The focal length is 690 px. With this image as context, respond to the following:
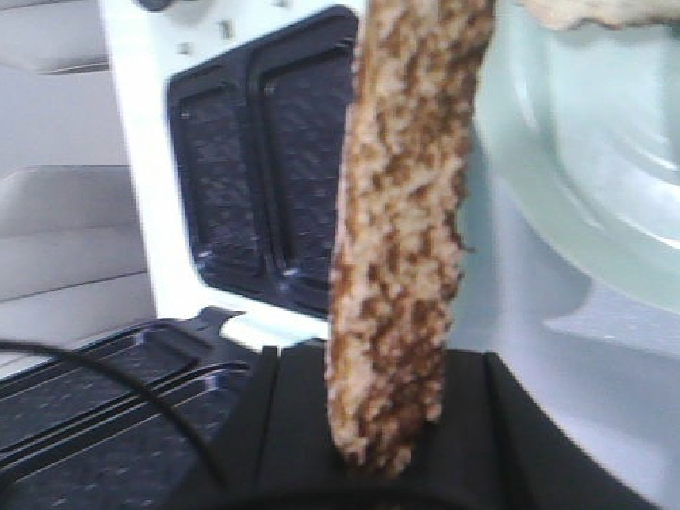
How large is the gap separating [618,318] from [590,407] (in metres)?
0.043

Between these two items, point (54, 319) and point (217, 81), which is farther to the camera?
point (54, 319)

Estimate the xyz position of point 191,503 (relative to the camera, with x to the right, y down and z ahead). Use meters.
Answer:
(-0.016, 0.027, 0.078)

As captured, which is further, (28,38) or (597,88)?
(28,38)

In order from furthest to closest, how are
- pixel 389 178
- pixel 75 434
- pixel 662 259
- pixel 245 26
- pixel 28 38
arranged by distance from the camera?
1. pixel 28 38
2. pixel 245 26
3. pixel 75 434
4. pixel 662 259
5. pixel 389 178

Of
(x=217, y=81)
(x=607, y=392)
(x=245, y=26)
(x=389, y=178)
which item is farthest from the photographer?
(x=217, y=81)

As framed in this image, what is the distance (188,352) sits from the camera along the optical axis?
399mm

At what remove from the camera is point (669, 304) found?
0.229m

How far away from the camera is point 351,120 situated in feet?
0.266

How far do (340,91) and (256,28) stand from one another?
2.77 inches

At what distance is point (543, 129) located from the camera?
26.4cm

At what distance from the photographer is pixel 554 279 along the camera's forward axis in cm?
28.2

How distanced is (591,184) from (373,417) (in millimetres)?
194

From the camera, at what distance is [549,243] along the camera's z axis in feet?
0.840

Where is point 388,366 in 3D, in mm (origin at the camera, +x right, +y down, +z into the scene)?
(6, 14, 84)

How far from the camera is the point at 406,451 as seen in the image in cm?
8.8

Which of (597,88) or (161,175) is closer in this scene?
(597,88)

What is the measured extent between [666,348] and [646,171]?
0.064 meters

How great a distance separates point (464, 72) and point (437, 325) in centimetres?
3.0

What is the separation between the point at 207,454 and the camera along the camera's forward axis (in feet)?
0.290

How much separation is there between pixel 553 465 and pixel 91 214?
158.3cm

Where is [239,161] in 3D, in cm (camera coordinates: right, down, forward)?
(-5.6, -5.2, 39.2)

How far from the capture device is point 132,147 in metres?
0.736
